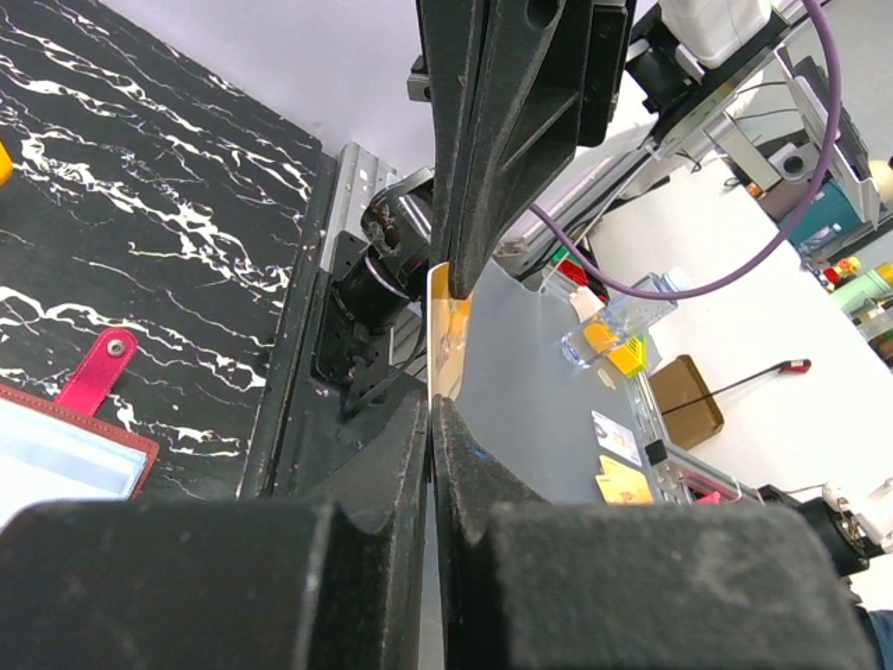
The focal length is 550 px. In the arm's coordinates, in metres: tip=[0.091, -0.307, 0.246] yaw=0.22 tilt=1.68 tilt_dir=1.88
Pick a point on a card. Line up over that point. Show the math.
Card: at (447, 335)
Where the gripper would land: (155, 643)
Offset right in the picture ≈ 0.000 m
Offset up in the picture ≈ 0.022 m
Picture right, in the arm's axes = (cos(yaw), sin(yaw)) = (cos(0.22), sin(0.22)) = (0.976, 0.218)
Picture up, in the arm's axes = (-sin(yaw), cos(yaw)) = (-0.218, 0.976)
Move = offset right * picture right + offset up * picture up = 0.000 * (0.976, 0.218) + 0.022 * (-0.218, 0.976) = (-0.005, 0.021) m
New position = tip + move = (0.091, -0.307) + (-0.005, 0.021) = (0.086, -0.286) m
Distance to move = sqrt((-0.005)^2 + 0.021^2) = 0.022 m
Lined up before moving (within 0.02 m)? 0.022 >= 0.02, so no
